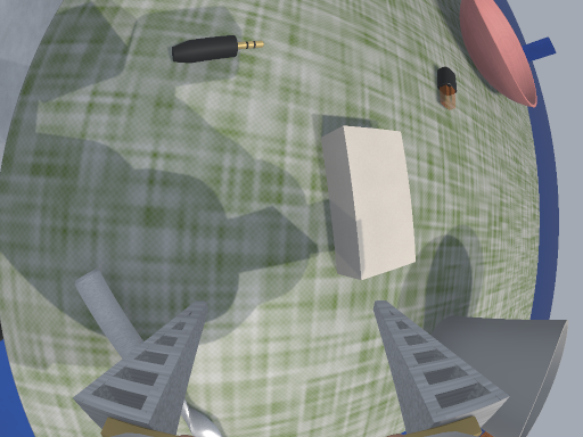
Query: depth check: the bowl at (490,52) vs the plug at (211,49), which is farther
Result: bowl
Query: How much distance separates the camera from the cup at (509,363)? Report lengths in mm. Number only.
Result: 95
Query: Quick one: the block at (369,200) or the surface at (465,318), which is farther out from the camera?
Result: surface at (465,318)
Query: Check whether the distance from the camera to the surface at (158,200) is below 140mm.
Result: yes
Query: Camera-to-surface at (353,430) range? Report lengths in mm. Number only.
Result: 131
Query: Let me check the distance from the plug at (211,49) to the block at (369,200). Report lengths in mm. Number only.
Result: 92
